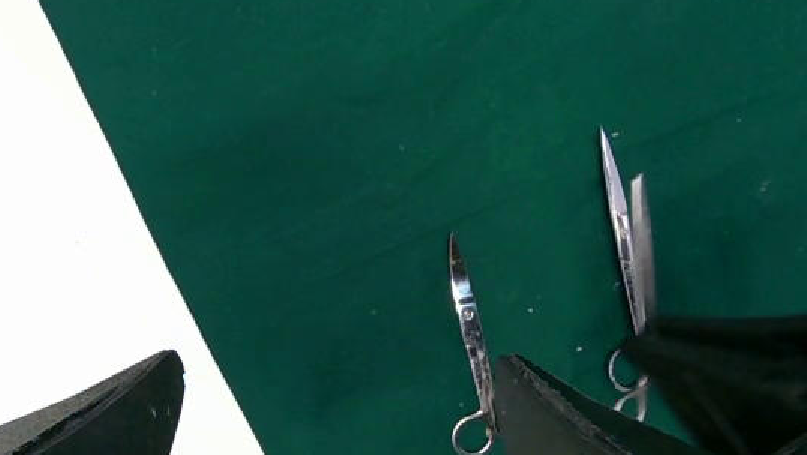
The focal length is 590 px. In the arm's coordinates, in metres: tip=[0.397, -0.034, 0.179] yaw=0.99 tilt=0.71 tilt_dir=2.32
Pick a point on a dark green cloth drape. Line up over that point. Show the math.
Dark green cloth drape: at (318, 102)
Where the gripper would land: (293, 270)
Error right in the image ≈ 0.013 m
Error up in the image ≈ 0.082 m
Image right, in the arm's axes = (cos(yaw), sin(yaw)) = (cos(0.99), sin(0.99)) = (0.549, 0.836)
Image up, in the arm's axes = (-sin(yaw), cos(yaw)) = (-0.836, 0.549)
Move = error right · image right + error up · image up = 0.013 · (0.549, 0.836) + 0.082 · (-0.836, 0.549) = (-0.061, 0.056) m
Goal = tip + move = (0.397, -0.034) + (-0.061, 0.056) = (0.336, 0.022) m
Distance to move = √((-0.061)² + 0.056²) = 0.083 m
Lined up before the move (within 0.02 m)? 0.083 ≥ 0.02, so no
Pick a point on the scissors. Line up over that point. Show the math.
Scissors: at (464, 302)
Where the gripper would land: (293, 270)
Error right in the image ≈ 0.092 m
Error up in the image ≈ -0.020 m
Image right, in the arm's axes = (cos(yaw), sin(yaw)) = (cos(0.99), sin(0.99)) = (0.549, 0.836)
Image up, in the arm's axes = (-sin(yaw), cos(yaw)) = (-0.836, 0.549)
Move = error right · image right + error up · image up = 0.092 · (0.549, 0.836) + (-0.020) · (-0.836, 0.549) = (0.067, 0.066) m
Goal = tip + move = (0.397, -0.034) + (0.067, 0.066) = (0.464, 0.032) m
Distance to move = √(0.067² + 0.066²) = 0.094 m
Lined up before the move (within 0.02 m)? 0.094 ≥ 0.02, so no
